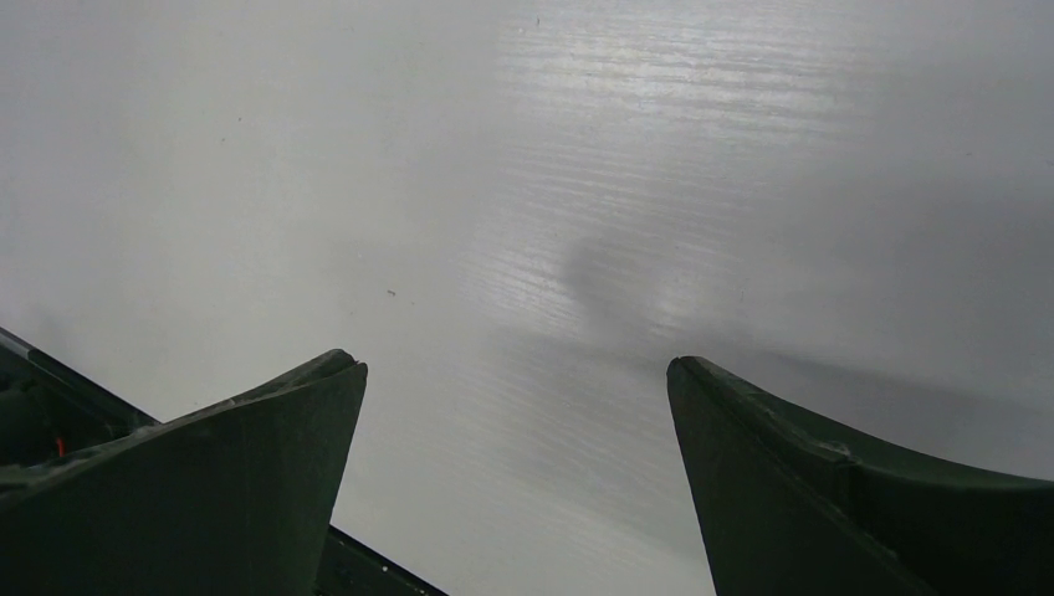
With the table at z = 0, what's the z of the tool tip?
0.054 meters
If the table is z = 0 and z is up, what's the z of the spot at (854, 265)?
0.000 meters
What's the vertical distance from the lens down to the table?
0.178 meters
